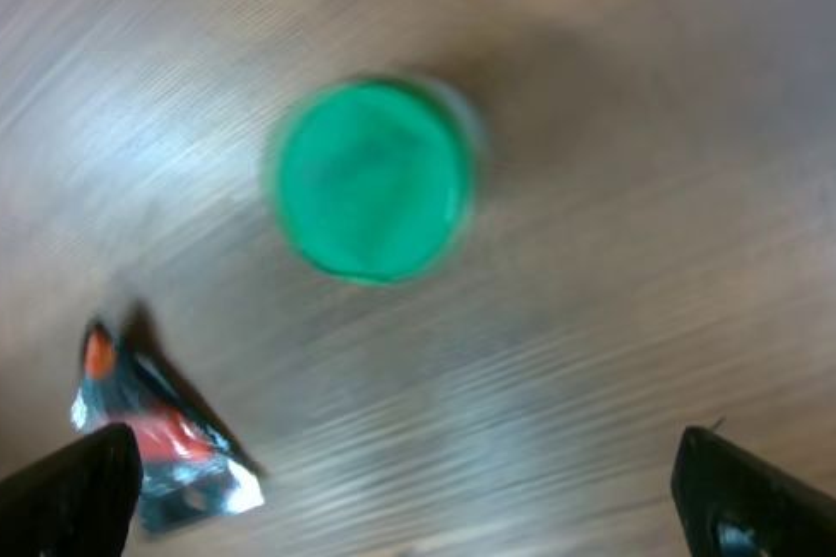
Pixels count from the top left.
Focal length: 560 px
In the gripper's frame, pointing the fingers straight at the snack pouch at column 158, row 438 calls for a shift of 14 cm left and 16 cm down.
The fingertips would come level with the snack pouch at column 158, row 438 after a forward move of 17 cm.
